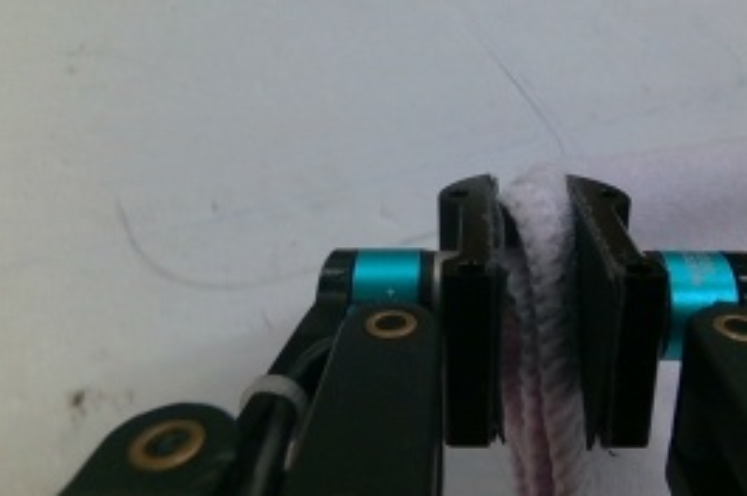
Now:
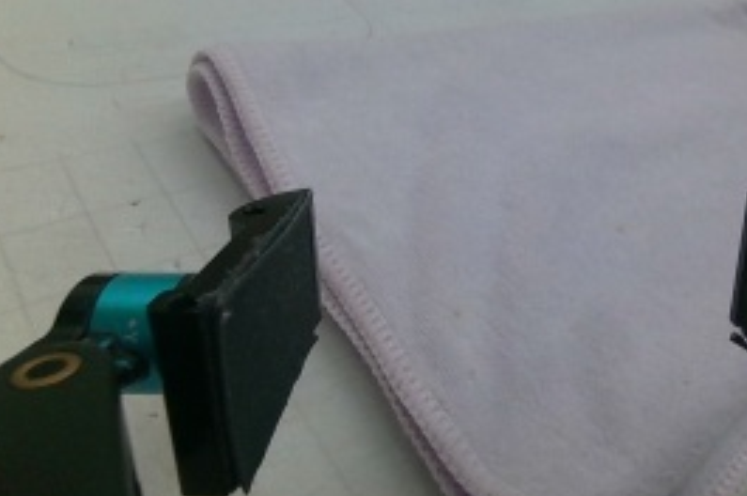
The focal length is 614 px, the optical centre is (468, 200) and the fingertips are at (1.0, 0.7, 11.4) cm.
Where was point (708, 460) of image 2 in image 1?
out of view
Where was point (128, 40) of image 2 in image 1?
[280, 199]
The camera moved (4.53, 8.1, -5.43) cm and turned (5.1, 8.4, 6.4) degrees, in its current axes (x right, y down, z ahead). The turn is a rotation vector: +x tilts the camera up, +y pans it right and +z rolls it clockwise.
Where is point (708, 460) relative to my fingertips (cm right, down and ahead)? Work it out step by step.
In image 1: out of view, so can't triangulate
Depth: about 14.9 cm
Right of the camera = (x - centre x) * depth / focal length = (708 - 468) * 14.9 / 614 = 5.8 cm
Down from the camera = (y - centre y) * depth / focal length = (460 - 200) * 14.9 / 614 = 6.3 cm
Offset = (right, down, depth) - fingertips = (5.8, 6.3, 14.9) - (1.0, 0.7, 11.4) = (4.8, 5.6, 3.5) cm
Would closing now pinch that exact spot? no
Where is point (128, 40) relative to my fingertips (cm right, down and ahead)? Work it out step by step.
In image 1: (280, 199)
Lens distortion: small
Corrected for the turn = (280, 199) rotated by (-5.1, -8.4, -6.4) degrees = (179, 283)
Disparity in y = 283 - 40 = 243 px
Pixels from centre = 283 - 200 = 83 px
Depth = (focal length * move down - pixels from centre * move ahead) / disparity = (614 * 8.1 - 83 * (-5.43)) / 243 = (4973.4 - (-450.69)) / 243 = 5424.09 / 243 = 22.3 cm
Right of the camera: about -12.5 cm
Down from the camera: about -5.8 cm
Offset = (right, down, depth) - fingertips = (-12.5, -5.8, 22.3) - (1.0, 0.7, 11.4) = (-13.5, -6.5, 10.9) cm
Would closing now pinch that exact spot? no
